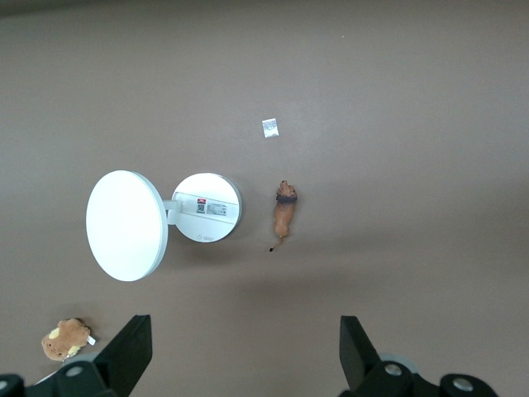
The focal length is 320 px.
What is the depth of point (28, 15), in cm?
57.1
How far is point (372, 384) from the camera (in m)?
0.097
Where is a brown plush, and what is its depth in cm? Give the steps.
Location: (63, 342)
Endpoints: (54, 329), (77, 351)
Apparent span = sqrt((77 - 54)^2 + (351 - 329)^2) = 32 px
True span ≈ 5.8 cm
Distance from the camera = focal length * true span / apparent span = 320 * 5.8 / 32 = 58.0 cm
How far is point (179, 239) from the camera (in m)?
0.586
